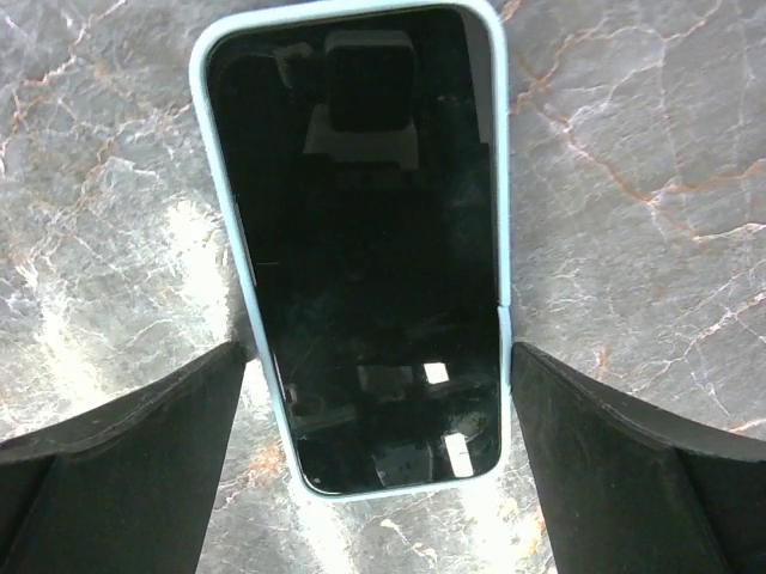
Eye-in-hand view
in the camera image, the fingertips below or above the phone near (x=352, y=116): Below.
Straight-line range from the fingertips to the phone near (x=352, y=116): 7.1 cm.
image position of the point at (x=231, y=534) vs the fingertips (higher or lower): Lower.
